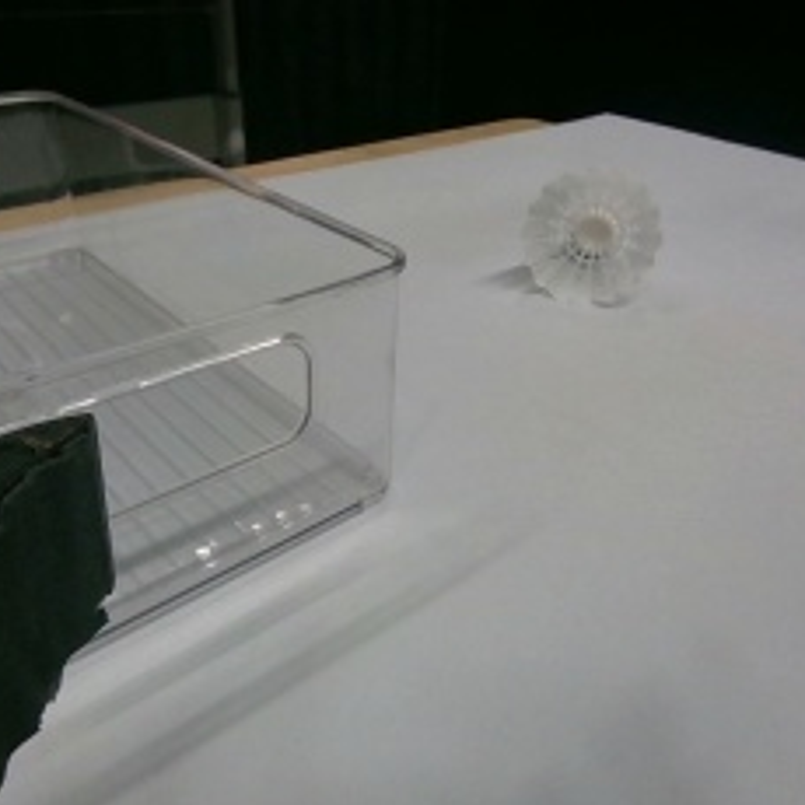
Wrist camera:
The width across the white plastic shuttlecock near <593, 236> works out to 6.4 centimetres.
